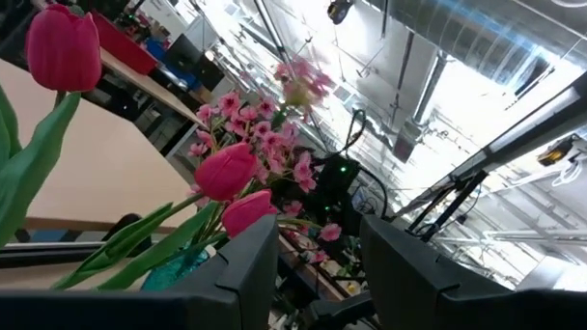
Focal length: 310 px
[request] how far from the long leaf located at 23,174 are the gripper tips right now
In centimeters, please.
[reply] approx. 17.8 centimeters
